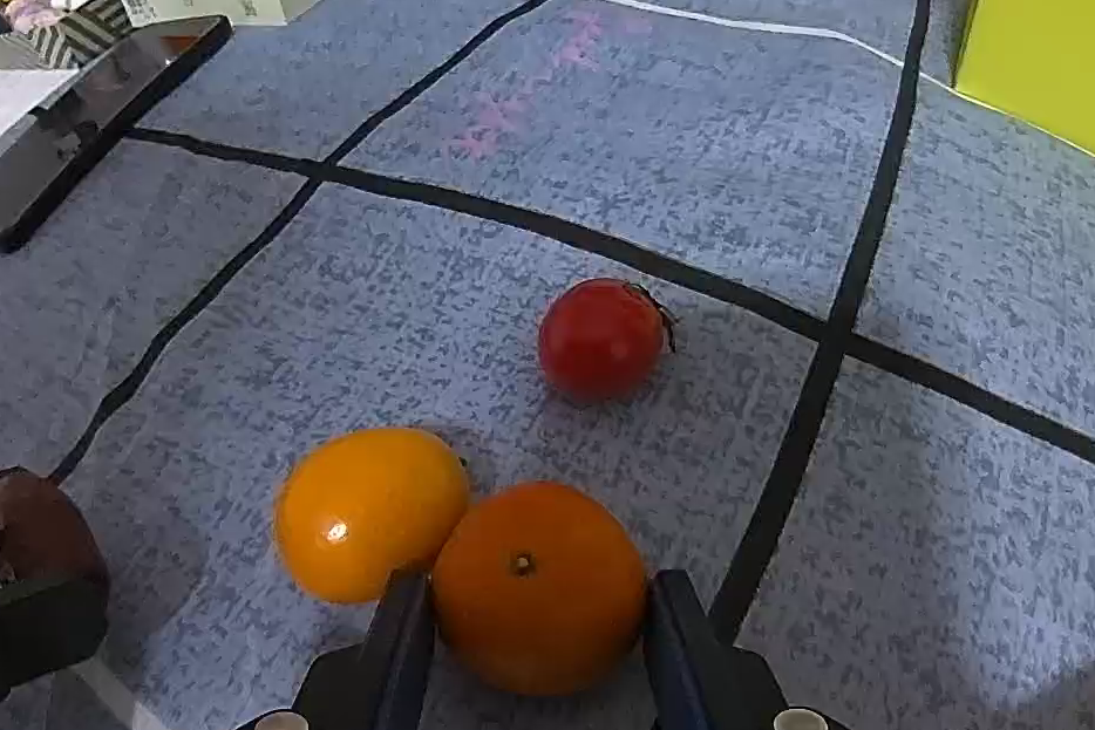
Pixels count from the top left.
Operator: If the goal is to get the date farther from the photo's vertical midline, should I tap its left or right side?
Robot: Right
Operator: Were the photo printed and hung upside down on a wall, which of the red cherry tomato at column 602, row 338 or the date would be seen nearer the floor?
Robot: The red cherry tomato
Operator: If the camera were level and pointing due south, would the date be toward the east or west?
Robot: East
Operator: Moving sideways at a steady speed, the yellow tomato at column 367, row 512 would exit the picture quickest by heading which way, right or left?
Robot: Left
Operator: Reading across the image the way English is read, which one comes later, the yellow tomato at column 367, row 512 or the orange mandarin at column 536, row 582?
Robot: The orange mandarin
